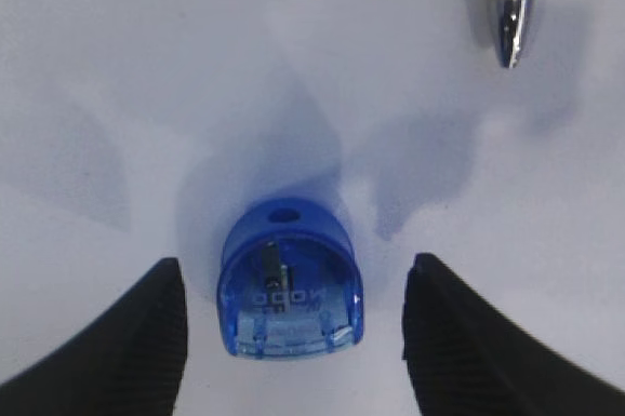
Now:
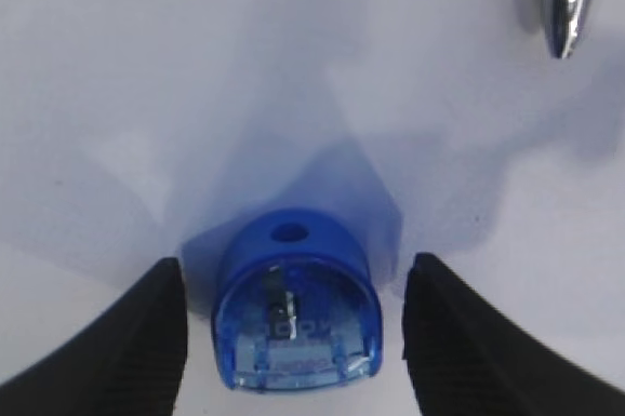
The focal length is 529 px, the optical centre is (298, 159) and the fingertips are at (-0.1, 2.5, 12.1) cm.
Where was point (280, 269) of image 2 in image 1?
[276, 244]
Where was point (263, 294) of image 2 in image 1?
[261, 267]
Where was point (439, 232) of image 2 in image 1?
[413, 217]
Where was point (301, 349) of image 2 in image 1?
[294, 321]
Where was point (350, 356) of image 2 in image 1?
[337, 329]
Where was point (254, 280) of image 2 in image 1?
[254, 254]
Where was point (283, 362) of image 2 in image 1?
[279, 329]
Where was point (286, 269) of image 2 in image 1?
[281, 244]
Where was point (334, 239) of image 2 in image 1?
[323, 221]
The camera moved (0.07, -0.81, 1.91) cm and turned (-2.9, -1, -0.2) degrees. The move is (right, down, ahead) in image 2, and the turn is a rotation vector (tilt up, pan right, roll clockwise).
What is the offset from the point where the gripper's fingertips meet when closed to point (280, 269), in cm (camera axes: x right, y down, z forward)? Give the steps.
In image 1: (276, 244)
Lens distortion: small
With the camera's turn undone = (276, 244) rotated by (2.9, 1, 0.2) degrees = (285, 217)
Parallax in y = 217 − 269 = -52 px
Pixels from centre = 217 − 159 = 58 px
Depth = (focal length × move down − pixels from centre × move ahead) / parallax = (529 × (-0.81) − 58 × 1.91) / (-52) = (-428.49 − 110.78) / (-52) = -539.27 / (-52) = 10.4 cm
Right of the camera = (x − centre x) × depth / focal length = (280 − 298) × 10.4 / 529 = -0.4 cm
Down from the camera = (y − centre y) × depth / focal length = (269 − 159) × 10.4 / 529 = 2.2 cm
From the fingertips = (right, down, depth) − fingertips = (-0.4, 2.2, 10.4) − (-0.1, 2.5, 12.1) = (-0.3, -0.3, -1.7) cm
Would closing now pinch that exact spot? maybe
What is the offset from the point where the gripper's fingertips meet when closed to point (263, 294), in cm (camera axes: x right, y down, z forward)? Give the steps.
In image 1: (261, 267)
Lens distortion: small
With the camera's turn undone = (261, 267) rotated by (2.9, 1, 0.2) degrees = (270, 239)
Parallax in y = 239 − 294 = -55 px
Pixels from centre = 239 − 159 = 80 px
Depth = (focal length × move down − pixels from centre × move ahead) / parallax = (529 × (-0.81) − 80 × 1.91) / (-55) = (-428.49 − 152.8) / (-55) = -581.29 / (-55) = 10.6 cm
Right of the camera = (x − centre x) × depth / focal length = (263 − 298) × 10.6 / 529 = -0.7 cm
Down from the camera = (y − centre y) × depth / focal length = (294 − 159) × 10.6 / 529 = 2.7 cm
From the fingertips = (right, down, depth) − fingertips = (-0.7, 2.7, 10.6) − (-0.1, 2.5, 12.1) = (-0.6, 0.2, -1.5) cm
Would closing now pinch that exact spot? yes
